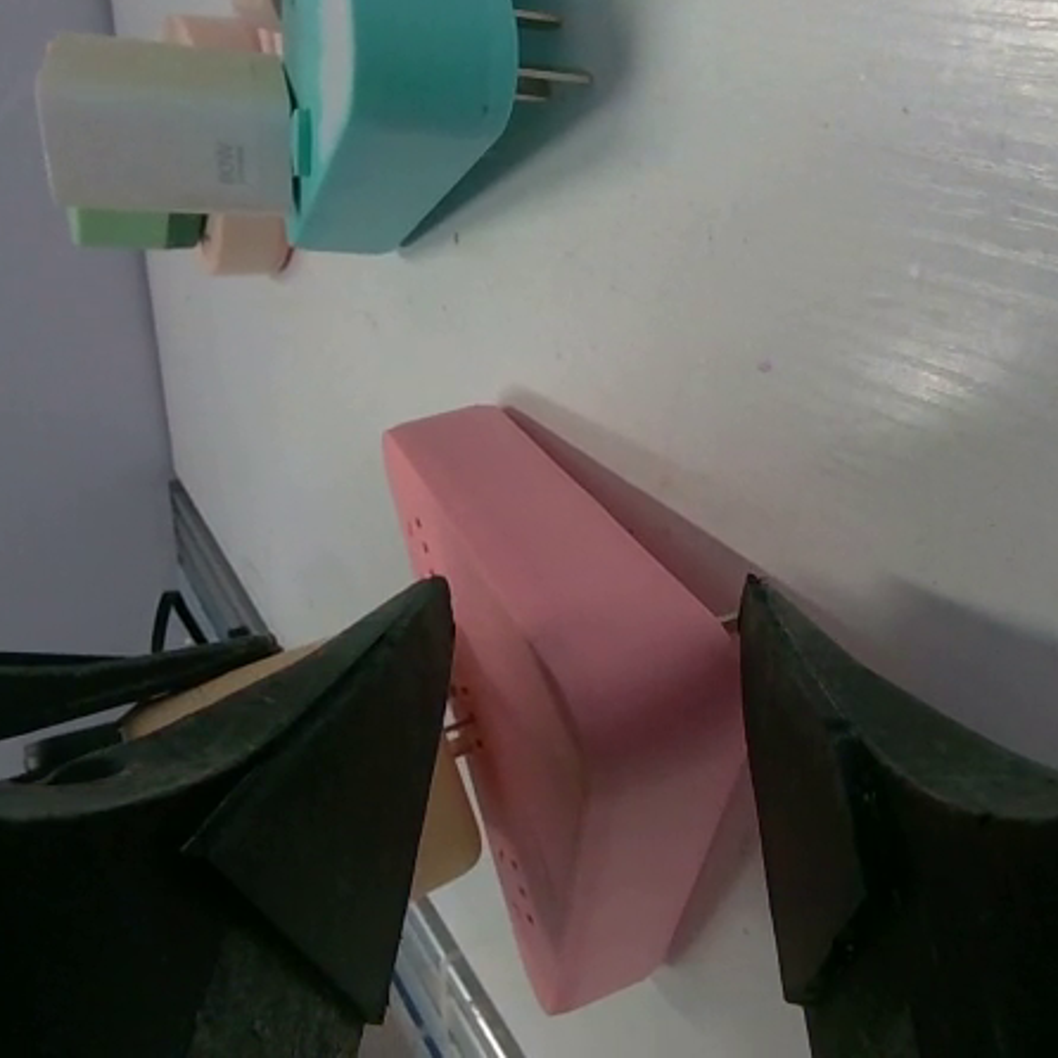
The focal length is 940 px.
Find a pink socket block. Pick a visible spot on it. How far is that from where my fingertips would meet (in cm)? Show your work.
Where the fingertips would meet: at (593, 600), depth ≈ 14.9 cm
Pink socket block: at (594, 672), depth ≈ 15.6 cm
Forward = object depth - fingertip depth = 15.6 - 14.9 = 0.7 cm
Right of the fingertips ≈ 0.0 cm
Down from the fingertips ≈ 1.3 cm
Distance = sqrt(forward^2 + right^2 + down^2) = sqrt(0.7^2 + 0.0^2 + 1.3^2) = 1.5 cm
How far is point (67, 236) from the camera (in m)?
0.638
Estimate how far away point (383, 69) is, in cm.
16.5
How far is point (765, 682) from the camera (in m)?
0.119
